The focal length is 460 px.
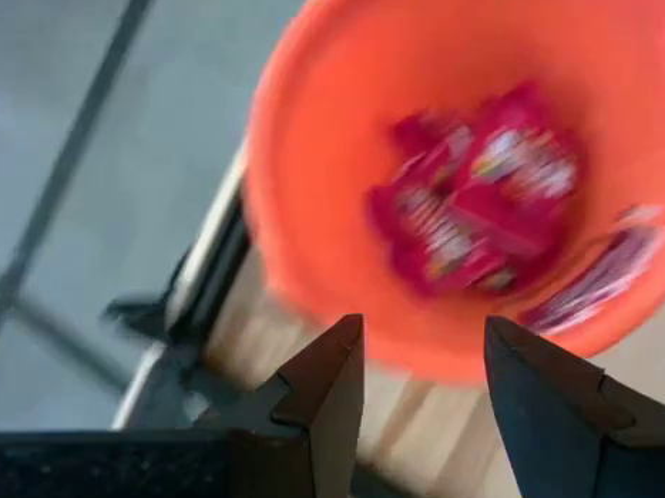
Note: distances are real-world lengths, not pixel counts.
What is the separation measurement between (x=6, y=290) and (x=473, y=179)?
176.6cm

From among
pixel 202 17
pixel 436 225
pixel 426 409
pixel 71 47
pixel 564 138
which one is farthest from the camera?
pixel 71 47

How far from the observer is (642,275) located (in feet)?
0.463

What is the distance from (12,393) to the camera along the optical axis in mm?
1563

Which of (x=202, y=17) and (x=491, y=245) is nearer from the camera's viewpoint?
(x=491, y=245)

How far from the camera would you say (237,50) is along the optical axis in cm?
131.2

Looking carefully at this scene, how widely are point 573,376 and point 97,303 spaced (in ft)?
5.156

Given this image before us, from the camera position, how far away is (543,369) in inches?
2.88

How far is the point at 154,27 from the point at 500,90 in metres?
1.449

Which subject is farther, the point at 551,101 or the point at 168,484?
the point at 551,101

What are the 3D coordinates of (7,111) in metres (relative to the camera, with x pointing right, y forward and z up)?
(-1.039, 1.606, 0.443)

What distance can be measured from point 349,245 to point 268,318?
12.9 centimetres

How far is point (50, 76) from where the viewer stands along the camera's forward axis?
5.083 ft

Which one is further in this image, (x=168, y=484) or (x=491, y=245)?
(x=491, y=245)

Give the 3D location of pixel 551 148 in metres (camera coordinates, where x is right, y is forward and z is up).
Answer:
(0.103, 0.207, 0.047)

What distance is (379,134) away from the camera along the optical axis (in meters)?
0.248

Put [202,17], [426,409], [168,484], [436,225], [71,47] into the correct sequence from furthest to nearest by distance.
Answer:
1. [71,47]
2. [202,17]
3. [426,409]
4. [436,225]
5. [168,484]

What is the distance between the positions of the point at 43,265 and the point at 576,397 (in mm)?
1739

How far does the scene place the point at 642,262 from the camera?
0.145 meters

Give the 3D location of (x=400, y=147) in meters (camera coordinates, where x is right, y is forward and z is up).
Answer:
(0.038, 0.254, 0.056)

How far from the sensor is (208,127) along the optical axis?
1334mm

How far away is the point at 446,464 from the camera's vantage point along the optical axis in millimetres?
283

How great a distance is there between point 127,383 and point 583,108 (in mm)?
1470
